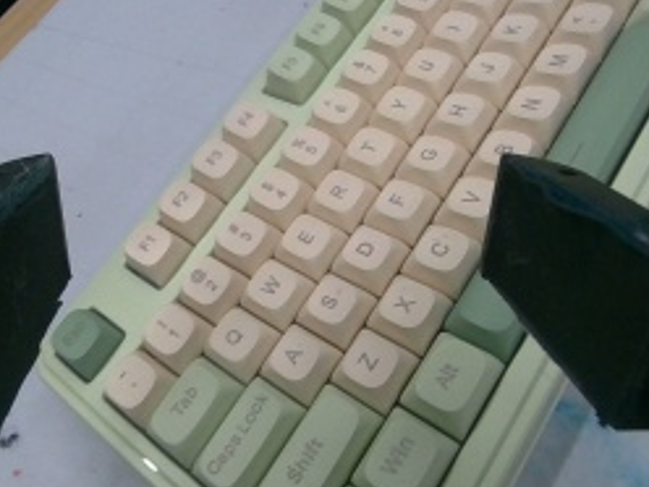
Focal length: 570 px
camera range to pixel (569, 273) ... 8.8cm
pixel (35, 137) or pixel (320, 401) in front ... pixel (320, 401)
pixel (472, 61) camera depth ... 19.7cm
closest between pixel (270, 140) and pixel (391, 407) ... pixel (391, 407)
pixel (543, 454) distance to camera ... 16.1cm
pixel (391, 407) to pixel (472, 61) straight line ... 11.7cm
